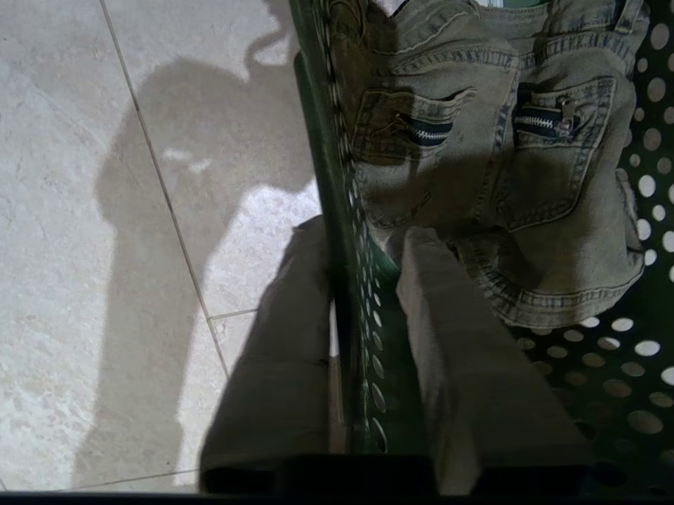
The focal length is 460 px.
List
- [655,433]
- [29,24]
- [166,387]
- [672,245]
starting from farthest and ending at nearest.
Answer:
1. [166,387]
2. [29,24]
3. [672,245]
4. [655,433]

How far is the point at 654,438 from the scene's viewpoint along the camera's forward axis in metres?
0.251

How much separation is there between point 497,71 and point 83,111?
0.386 metres

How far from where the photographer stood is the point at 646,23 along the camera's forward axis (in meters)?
0.329

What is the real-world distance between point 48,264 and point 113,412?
20.6cm

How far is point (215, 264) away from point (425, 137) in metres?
0.276

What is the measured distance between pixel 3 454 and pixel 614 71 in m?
0.800

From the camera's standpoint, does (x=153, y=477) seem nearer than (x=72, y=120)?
No

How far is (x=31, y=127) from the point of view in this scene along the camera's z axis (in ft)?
1.470

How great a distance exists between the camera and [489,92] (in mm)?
342

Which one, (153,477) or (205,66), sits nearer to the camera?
(205,66)

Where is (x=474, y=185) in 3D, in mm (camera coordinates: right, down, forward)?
(110, -54, 368)

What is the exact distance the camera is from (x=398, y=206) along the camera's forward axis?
363mm

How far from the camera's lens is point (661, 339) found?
1.015 feet

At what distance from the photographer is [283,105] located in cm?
45.0

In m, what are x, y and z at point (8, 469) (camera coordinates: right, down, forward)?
(-0.446, 0.294, 0.593)

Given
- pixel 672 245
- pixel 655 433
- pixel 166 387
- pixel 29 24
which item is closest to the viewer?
pixel 655 433

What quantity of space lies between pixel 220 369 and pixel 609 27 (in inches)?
19.89

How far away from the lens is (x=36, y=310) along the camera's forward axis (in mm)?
514

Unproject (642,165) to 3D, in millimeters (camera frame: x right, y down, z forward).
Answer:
(229, -65, 344)

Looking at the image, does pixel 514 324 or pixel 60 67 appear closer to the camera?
pixel 514 324

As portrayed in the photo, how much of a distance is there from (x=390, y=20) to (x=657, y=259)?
27.0cm

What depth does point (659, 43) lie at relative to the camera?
325mm
